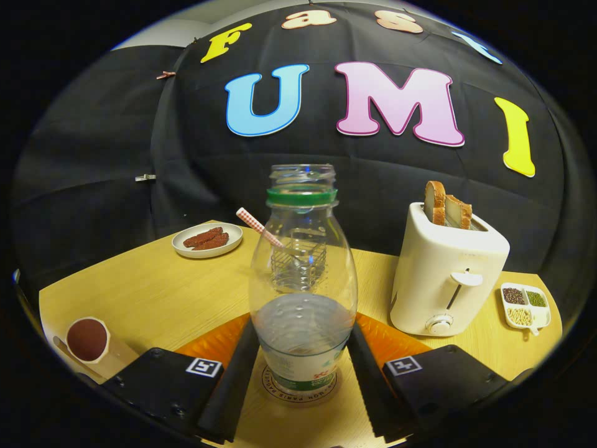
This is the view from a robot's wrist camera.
In this photo, of the wooden table located at column 150, row 292 and the orange mat located at column 392, row 345, the more distant one is the wooden table.
In camera coordinates, the spot at column 168, row 223 has a depth of 862 mm.
The spot at column 298, row 378 and the white toaster located at column 442, row 280 differ in depth, and the closer of them is the spot at column 298, row 378.
The spot at column 365, row 152 appears at a camera distance of 472 mm.
The spot at column 285, row 107 has a depth from the camera of 517 mm.
Straight-line distance, the white toaster located at column 442, row 280 to the wooden table located at column 150, row 292: 448 mm.
The spot at column 339, row 104 appears at a camera distance of 456 mm.
